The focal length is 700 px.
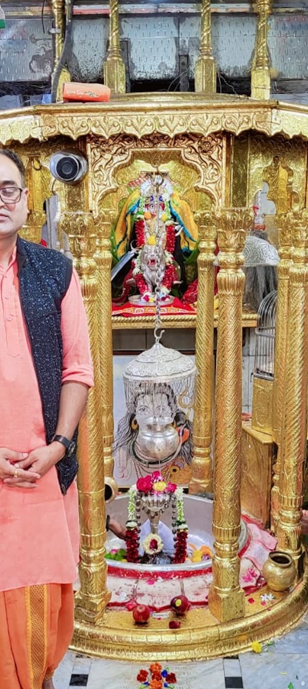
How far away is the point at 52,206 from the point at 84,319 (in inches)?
143

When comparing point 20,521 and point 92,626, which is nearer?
point 20,521

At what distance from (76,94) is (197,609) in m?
2.18

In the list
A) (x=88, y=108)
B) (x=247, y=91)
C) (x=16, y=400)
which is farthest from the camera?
(x=247, y=91)

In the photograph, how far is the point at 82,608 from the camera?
2.99 m

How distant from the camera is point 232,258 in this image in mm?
2842

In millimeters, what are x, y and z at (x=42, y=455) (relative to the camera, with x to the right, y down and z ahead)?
(-347, 345, 2164)

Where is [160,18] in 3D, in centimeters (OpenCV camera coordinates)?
(4, -180, 401)

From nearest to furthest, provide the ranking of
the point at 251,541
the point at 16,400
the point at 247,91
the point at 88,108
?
1. the point at 16,400
2. the point at 88,108
3. the point at 251,541
4. the point at 247,91

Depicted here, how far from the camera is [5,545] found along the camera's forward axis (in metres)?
2.19

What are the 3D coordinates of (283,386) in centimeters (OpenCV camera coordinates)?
(62, 20, 334)

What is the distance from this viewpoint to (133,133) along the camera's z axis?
2.56 m

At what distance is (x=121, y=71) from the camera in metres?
3.93

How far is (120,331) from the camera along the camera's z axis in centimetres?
611

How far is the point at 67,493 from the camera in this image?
2363 millimetres

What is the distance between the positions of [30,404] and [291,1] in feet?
9.71

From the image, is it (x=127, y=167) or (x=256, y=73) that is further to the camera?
(x=256, y=73)

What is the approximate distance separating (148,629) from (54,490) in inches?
40.3

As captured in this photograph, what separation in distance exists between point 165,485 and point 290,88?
2469 millimetres

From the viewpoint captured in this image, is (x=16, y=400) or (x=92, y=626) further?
(x=92, y=626)

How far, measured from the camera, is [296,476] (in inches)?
132

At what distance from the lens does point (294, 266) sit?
3251mm

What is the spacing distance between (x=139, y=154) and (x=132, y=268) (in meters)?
3.05
